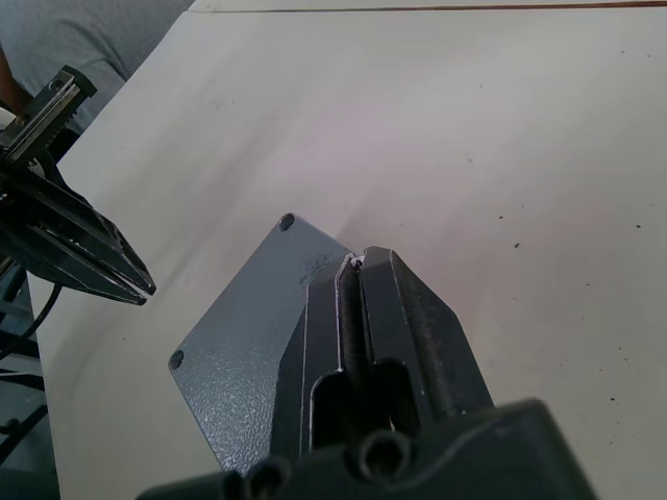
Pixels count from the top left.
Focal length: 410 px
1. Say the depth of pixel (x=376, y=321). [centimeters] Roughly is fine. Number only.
7
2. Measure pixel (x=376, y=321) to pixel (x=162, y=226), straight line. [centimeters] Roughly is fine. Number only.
25
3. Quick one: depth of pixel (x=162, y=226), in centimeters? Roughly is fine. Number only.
28
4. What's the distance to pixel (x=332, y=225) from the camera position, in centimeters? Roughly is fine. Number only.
19
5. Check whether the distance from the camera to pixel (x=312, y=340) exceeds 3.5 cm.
yes
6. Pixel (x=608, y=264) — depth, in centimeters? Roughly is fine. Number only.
14
